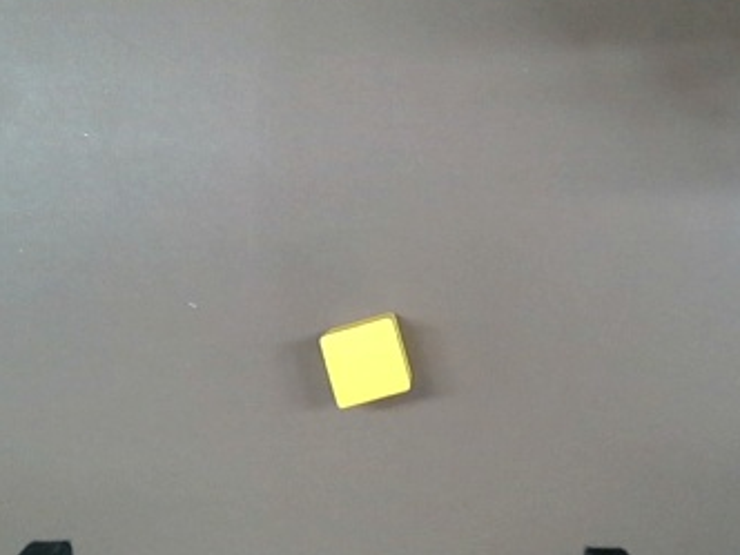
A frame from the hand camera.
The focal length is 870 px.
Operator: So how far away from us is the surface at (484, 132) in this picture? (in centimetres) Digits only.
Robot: 59.8
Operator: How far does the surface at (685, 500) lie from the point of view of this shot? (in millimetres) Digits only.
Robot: 598
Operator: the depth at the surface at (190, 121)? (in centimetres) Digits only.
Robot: 61.0
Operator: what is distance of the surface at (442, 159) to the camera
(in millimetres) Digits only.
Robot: 601
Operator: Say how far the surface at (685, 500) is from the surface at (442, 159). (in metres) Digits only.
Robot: 0.292
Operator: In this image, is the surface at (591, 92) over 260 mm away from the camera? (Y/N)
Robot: Y.
